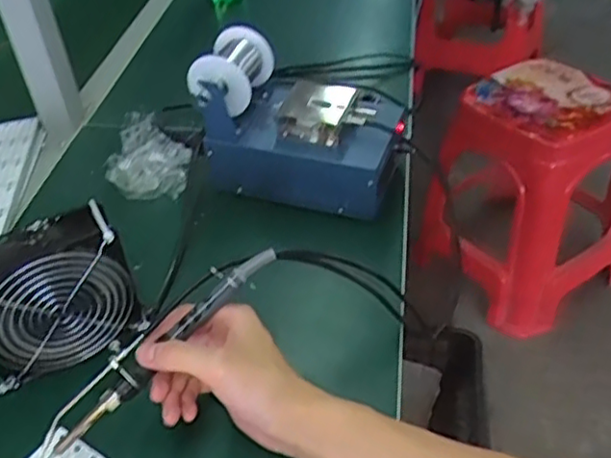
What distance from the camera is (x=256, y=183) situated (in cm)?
67.3

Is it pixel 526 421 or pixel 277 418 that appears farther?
pixel 526 421

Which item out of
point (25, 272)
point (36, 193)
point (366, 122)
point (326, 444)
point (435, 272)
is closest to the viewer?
point (326, 444)

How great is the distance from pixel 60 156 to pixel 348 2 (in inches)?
25.72

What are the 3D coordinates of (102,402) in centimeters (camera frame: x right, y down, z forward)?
(-14.0, 12.0, 45.4)

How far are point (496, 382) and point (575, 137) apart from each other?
52.3cm

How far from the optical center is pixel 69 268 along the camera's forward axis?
490 mm

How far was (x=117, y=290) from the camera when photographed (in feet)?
1.702

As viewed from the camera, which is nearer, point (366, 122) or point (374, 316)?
point (374, 316)

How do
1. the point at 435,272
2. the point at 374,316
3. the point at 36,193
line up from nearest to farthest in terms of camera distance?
the point at 374,316, the point at 36,193, the point at 435,272

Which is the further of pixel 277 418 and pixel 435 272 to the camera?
pixel 435 272

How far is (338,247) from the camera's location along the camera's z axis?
665 millimetres

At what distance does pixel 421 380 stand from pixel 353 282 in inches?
37.34

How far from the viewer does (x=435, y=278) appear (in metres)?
1.318

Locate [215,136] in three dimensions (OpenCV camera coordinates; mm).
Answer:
(-90, -92, 659)

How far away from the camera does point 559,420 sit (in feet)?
4.551

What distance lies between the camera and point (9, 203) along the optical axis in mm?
688

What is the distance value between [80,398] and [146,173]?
11.57 inches

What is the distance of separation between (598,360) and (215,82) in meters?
1.102

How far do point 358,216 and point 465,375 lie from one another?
0.831 meters

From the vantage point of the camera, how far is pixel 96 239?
1.598 feet

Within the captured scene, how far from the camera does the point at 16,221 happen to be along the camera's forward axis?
683 millimetres

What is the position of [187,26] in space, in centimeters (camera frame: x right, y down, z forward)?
(-18.8, -32.2, 105.3)
